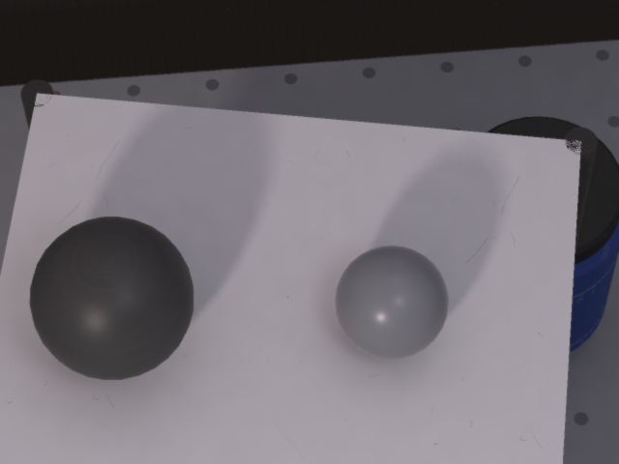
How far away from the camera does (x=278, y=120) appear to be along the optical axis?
2.691ft

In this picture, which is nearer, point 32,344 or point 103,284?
point 103,284

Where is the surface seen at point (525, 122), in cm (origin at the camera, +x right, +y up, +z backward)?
(10.8, 5.5, -108.8)

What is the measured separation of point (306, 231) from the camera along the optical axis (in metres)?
0.797

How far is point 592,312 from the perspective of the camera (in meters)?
1.123

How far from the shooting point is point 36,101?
825 mm

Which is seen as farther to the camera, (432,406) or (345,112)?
(345,112)

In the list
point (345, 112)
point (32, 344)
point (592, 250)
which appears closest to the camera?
point (32, 344)

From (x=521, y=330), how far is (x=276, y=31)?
66.9cm

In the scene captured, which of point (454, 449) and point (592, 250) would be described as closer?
point (454, 449)

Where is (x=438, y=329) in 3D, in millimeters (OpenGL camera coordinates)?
(45, -34, -752)

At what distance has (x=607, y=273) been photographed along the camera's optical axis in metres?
1.096

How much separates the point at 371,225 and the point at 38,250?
0.402 ft

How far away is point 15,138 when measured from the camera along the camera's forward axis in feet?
4.013

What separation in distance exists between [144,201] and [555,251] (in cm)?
15.2

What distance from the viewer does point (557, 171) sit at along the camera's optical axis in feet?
2.652

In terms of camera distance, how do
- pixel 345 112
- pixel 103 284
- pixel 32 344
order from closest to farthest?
pixel 103 284 < pixel 32 344 < pixel 345 112

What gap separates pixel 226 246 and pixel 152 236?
5.8 cm

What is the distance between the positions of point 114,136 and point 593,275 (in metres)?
0.342

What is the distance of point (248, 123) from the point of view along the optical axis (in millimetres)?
820

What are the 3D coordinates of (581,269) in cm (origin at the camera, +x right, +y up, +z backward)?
(13.4, -1.8, -106.8)

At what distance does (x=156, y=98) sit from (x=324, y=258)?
1.515ft

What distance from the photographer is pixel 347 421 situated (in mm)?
760
